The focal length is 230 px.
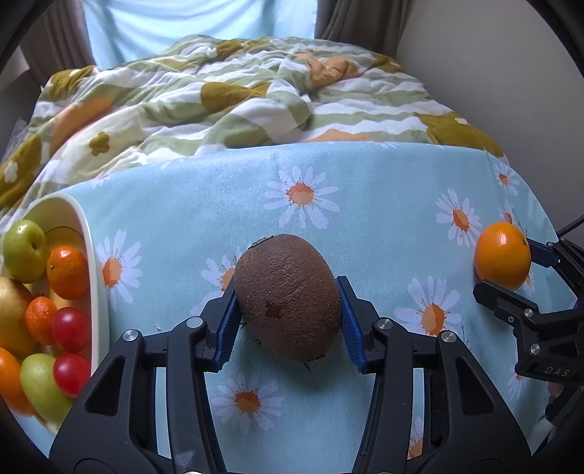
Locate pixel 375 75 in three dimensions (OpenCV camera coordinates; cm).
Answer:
(29.7, -51.8, 62.5)

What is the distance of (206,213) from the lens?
0.149 m

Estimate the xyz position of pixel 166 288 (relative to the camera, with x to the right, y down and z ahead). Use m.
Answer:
(-0.079, 0.041, 0.122)

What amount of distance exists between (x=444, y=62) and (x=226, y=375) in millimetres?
1137

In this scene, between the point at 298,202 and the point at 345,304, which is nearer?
the point at 345,304

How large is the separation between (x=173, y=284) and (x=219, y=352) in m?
0.075

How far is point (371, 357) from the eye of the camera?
0.063m

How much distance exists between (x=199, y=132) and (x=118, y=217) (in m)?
0.374

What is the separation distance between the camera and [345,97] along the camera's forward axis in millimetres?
562

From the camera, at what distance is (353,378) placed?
104 millimetres

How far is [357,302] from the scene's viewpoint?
92mm

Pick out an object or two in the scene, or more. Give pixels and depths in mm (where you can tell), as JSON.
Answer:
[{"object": "white bowl", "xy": [92, 255]}, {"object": "brown kiwi", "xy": [288, 299], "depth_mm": 90}, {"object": "daisy-print blue tablecloth", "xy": [365, 190], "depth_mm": 167}]

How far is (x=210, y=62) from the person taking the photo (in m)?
0.665

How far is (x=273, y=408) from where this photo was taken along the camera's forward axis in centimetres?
9.4

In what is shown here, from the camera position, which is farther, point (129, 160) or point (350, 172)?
point (129, 160)

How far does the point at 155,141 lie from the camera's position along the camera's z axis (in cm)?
41.8

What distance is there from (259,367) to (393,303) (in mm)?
90

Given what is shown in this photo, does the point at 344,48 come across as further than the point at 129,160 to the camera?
Yes
